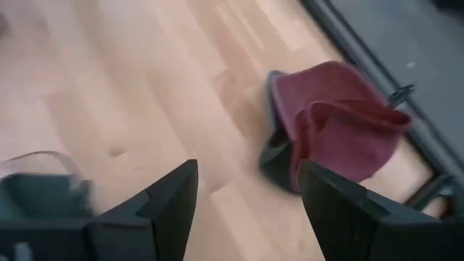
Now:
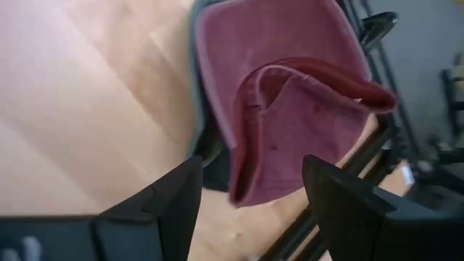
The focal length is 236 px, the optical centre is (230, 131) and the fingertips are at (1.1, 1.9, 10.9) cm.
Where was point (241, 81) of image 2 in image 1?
[298, 112]
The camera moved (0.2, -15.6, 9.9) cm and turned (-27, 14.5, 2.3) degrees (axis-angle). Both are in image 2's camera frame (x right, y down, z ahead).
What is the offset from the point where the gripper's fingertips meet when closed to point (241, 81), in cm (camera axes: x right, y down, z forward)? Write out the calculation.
Match in image 1: (298, 112)
Lens distortion: small
With the camera's turn undone = (298, 112) rotated by (27, -14.5, -2.3) degrees = (238, -13)
Shift in y = -13 - 81 = -94 px
Pixels from centre = -13 - 131 = -144 px
Depth = (focal length * move down - pixels from centre * move ahead) / shift = (236 * (-15.6) - (-144) * 9.9) / (-94) = (-3681.6 - (-1425.6)) / (-94) = -2256 / (-94) = 24.0 cm
Right of the camera = (x - centre x) * depth / focal length = (241 - 230) * 24.0 / 236 = 1.1 cm
Down from the camera = (y - centre y) * depth / focal length = (81 - 131) * 24.0 / 236 = -5.1 cm
Offset = (right, down, depth) - fingertips = (1.1, -5.1, 24.0) - (1.1, 1.9, 10.9) = (0.0, -7.0, 13.1) cm
Is that point where the fingertips would close? no
